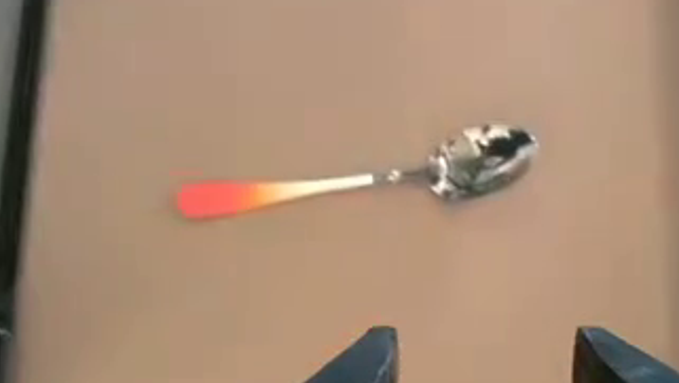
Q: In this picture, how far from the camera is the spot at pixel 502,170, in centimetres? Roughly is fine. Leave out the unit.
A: 31
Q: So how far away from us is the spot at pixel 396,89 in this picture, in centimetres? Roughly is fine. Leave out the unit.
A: 34
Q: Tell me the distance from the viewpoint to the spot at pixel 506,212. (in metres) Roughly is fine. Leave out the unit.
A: 0.31
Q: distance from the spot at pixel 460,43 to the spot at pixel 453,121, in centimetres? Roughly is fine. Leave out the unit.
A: 4
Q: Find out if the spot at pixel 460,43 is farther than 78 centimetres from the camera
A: nope
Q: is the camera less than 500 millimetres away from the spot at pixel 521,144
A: yep
